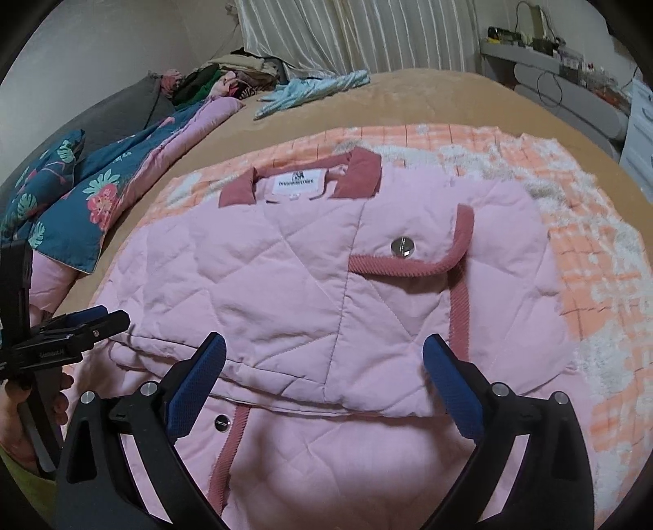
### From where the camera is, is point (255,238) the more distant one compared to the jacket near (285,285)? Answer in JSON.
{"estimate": true}

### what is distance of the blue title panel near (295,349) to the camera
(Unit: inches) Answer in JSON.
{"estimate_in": null}

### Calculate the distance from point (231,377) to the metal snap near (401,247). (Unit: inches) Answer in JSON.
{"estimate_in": 5}

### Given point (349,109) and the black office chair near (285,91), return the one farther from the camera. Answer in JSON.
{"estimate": null}

